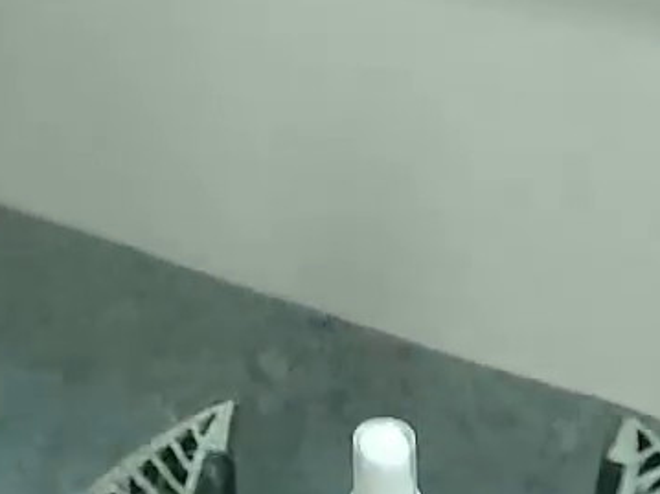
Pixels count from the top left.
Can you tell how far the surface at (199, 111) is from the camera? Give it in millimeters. I'd say 461 millimeters.
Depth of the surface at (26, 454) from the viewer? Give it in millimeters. Around 401 millimeters.
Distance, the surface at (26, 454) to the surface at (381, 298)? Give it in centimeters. Straight line: 20.3 centimeters.
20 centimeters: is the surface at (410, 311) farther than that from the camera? yes
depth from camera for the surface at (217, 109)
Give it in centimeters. It's roughly 45.5 centimeters from the lens.
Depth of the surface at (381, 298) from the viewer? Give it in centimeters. It's roughly 47.0 centimeters from the lens.
